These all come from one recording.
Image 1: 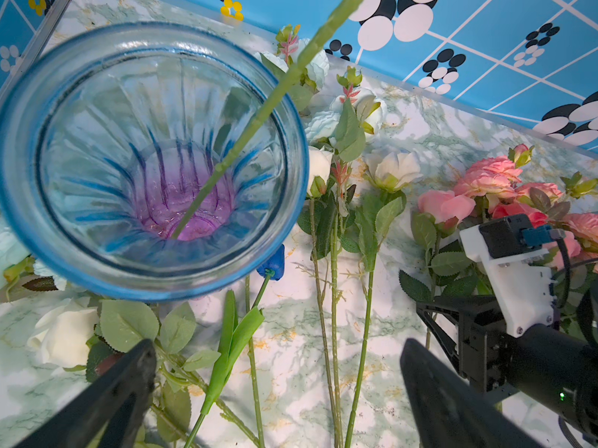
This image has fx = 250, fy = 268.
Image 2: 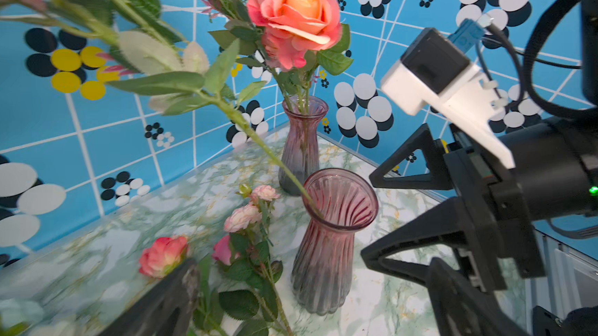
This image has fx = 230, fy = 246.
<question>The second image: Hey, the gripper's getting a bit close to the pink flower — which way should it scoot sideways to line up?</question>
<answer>left</answer>
